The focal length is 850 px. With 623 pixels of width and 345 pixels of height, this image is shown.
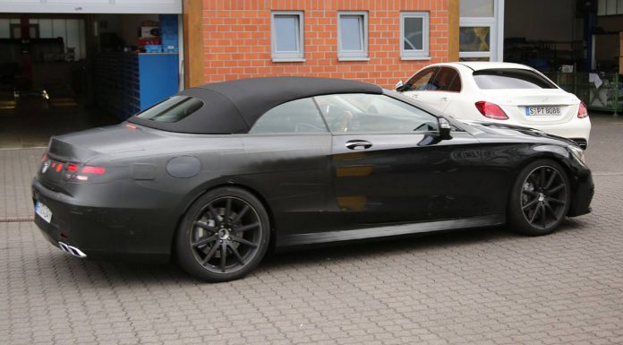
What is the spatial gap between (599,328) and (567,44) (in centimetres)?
2481

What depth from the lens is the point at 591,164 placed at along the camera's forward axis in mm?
12273

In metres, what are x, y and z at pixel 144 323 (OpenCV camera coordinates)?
(-1.02, 0.92, 5.20)

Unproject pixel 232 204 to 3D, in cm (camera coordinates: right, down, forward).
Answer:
(-57, 23, 608)

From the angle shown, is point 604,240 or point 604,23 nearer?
point 604,240

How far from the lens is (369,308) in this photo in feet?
17.8

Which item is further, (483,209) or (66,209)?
(483,209)

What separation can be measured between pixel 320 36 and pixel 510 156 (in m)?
8.58

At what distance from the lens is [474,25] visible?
1689cm

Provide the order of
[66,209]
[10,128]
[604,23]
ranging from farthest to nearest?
[604,23], [10,128], [66,209]

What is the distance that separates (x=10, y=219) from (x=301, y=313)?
4.24 metres

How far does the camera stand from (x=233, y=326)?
5098 mm

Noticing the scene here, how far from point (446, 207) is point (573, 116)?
16.3 ft

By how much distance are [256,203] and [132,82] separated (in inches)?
437

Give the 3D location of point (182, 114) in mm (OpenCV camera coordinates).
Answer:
(-991, -446, 6512)

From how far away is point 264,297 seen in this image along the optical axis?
5719 mm

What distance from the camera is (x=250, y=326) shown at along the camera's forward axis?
201 inches

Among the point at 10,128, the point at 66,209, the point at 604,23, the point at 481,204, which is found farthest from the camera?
the point at 604,23

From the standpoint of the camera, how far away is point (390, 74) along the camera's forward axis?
15836 millimetres

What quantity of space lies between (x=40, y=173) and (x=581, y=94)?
1765 centimetres

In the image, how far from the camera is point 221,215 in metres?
6.04

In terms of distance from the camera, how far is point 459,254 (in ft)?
22.5
